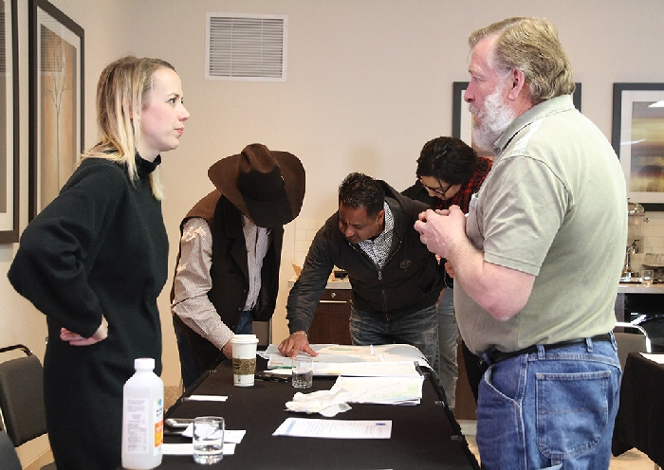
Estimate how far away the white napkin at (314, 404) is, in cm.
199.9
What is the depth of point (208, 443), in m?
1.583
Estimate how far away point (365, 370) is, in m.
2.449
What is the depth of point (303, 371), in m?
2.264
